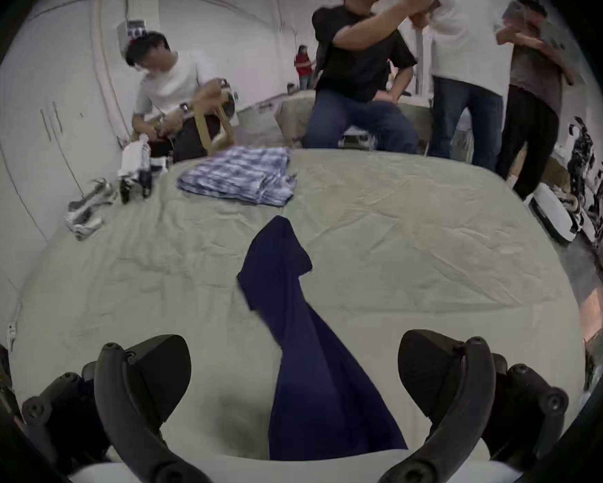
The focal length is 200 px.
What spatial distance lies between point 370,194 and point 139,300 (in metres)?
0.450

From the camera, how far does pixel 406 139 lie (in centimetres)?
56.2

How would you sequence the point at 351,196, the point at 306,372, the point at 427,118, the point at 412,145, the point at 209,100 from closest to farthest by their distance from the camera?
the point at 306,372 < the point at 351,196 < the point at 412,145 < the point at 209,100 < the point at 427,118

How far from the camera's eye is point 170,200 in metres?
0.434

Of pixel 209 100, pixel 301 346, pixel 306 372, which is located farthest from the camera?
pixel 209 100

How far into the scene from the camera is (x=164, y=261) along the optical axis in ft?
0.938

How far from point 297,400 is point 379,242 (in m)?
0.226

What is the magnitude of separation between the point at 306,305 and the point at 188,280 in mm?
176

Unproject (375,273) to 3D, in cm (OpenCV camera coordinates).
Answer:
(9.4, 4.1, 23.8)

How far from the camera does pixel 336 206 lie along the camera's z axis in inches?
13.34

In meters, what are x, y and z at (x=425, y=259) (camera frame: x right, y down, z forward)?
(0.174, 0.026, 0.241)

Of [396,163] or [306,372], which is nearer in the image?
[306,372]

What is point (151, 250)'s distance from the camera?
0.309 meters

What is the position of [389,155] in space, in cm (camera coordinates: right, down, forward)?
(24.8, -23.7, 47.9)

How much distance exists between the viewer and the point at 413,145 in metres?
0.570

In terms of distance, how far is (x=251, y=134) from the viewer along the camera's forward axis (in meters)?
2.506

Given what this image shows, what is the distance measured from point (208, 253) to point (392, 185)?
1.231 ft

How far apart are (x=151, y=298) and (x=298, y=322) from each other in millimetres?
229

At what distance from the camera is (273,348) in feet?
0.609

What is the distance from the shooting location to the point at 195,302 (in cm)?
23.0

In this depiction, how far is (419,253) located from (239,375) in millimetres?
276

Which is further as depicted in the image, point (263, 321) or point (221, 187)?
point (221, 187)

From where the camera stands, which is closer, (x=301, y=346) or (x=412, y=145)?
(x=301, y=346)
